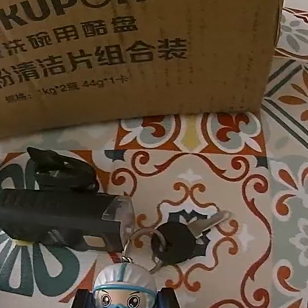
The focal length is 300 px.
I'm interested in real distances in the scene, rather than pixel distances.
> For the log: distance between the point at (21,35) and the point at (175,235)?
~125 millimetres
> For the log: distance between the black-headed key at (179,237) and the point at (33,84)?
~114 millimetres
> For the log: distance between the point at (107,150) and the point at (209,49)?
~86 millimetres
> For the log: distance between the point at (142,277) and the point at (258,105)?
~127 millimetres
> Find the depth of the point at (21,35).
~124 millimetres
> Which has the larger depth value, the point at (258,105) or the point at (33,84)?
the point at (258,105)
